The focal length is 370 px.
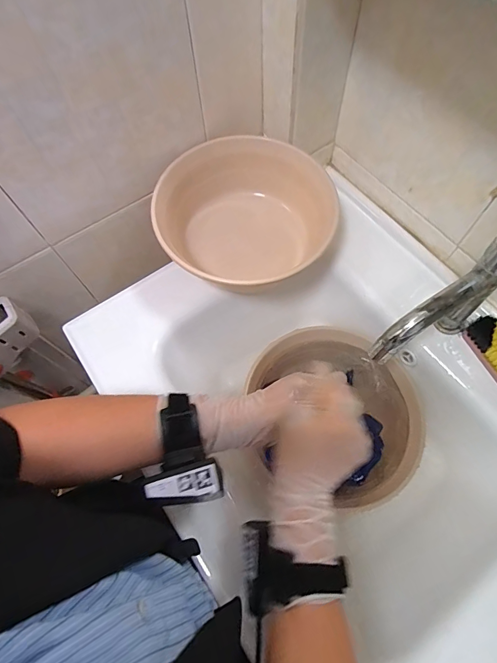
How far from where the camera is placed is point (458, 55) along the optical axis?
345mm

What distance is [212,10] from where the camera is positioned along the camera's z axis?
0.387 metres

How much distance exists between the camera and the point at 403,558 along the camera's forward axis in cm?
45.6

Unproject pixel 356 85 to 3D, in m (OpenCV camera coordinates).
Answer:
(0.139, -0.315, 0.463)

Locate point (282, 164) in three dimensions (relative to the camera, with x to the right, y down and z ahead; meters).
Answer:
(0.049, -0.239, 0.521)

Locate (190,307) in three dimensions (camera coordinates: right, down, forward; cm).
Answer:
(-7.9, -3.5, 51.6)

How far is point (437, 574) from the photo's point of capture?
418mm

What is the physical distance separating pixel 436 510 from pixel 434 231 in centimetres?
36.2

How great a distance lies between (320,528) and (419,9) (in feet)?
1.567

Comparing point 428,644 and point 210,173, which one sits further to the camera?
point 210,173

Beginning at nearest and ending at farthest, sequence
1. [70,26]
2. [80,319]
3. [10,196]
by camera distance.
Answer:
[70,26] < [10,196] < [80,319]

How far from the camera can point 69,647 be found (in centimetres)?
19.5

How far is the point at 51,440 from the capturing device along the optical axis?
31.3 centimetres

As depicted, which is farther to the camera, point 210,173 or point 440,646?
point 210,173

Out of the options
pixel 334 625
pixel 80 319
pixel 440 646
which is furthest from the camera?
pixel 80 319

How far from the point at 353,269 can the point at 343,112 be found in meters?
0.217

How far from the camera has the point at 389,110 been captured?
0.447m

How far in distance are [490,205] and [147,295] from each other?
0.431 m

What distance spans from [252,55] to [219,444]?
1.528 ft

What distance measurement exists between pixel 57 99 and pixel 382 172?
0.406 metres

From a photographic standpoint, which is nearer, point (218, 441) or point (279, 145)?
point (218, 441)

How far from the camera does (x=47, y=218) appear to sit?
1.537 feet

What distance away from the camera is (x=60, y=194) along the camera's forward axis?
455 mm
